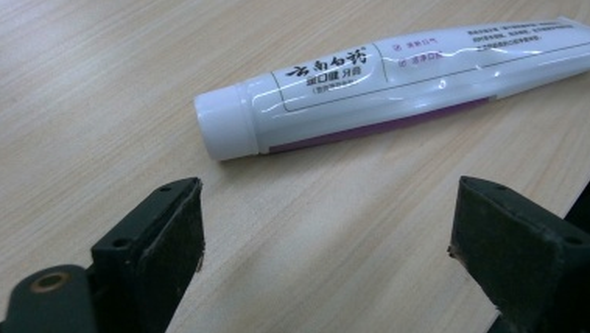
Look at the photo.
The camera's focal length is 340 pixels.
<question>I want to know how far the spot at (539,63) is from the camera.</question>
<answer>~145 mm</answer>
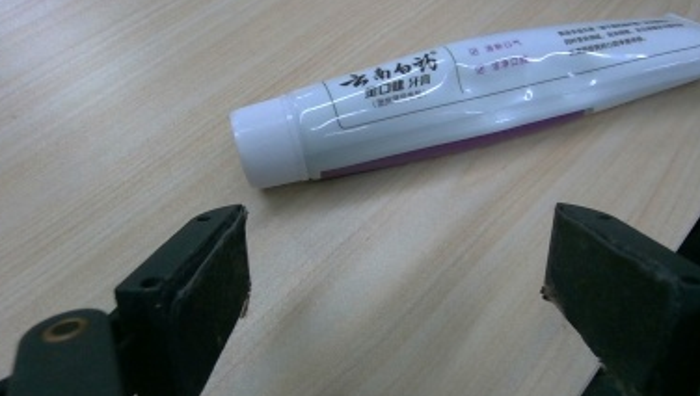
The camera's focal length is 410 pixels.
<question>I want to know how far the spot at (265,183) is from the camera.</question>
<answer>~131 mm</answer>
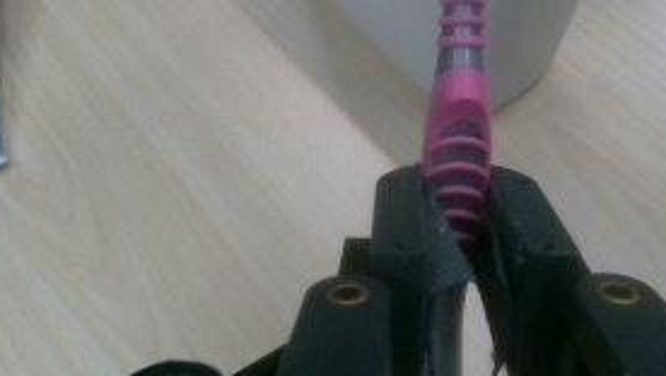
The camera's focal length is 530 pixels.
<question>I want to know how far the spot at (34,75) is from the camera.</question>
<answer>~280 mm</answer>
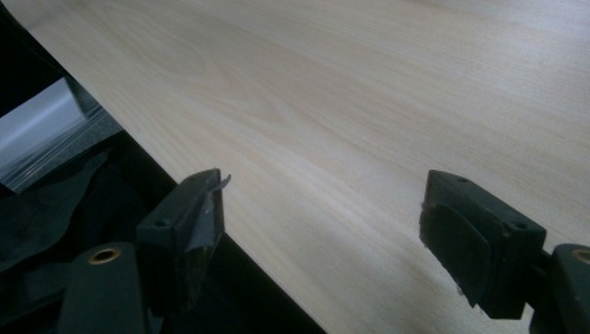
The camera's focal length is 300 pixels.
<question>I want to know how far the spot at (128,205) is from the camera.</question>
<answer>~309 mm</answer>
